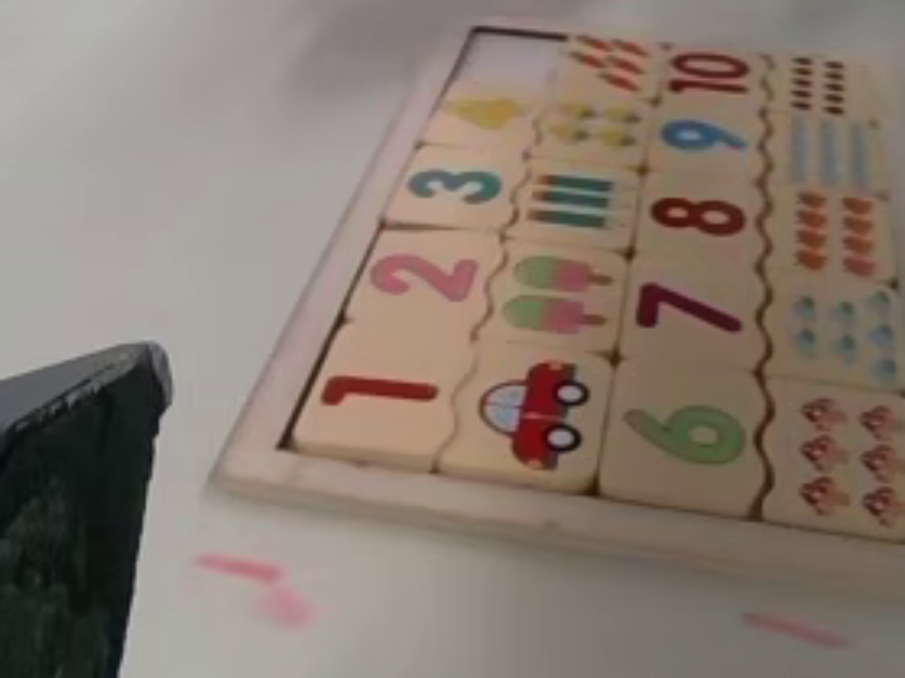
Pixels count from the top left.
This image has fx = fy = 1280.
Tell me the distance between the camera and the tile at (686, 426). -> 23.3 centimeters
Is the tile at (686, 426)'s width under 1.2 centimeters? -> no
